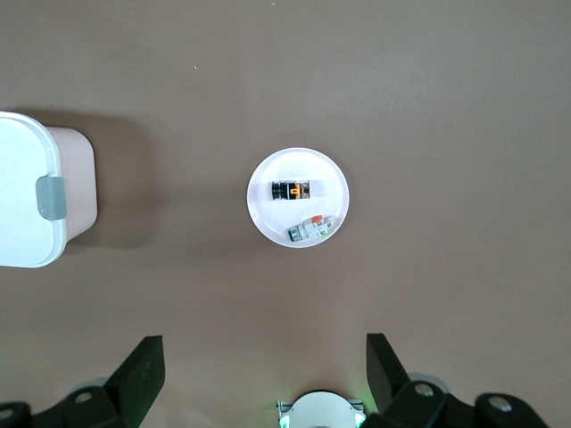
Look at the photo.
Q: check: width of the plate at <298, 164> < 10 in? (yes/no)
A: yes
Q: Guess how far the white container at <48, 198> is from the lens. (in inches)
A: 20.0 in
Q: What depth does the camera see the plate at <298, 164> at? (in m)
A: 0.624 m
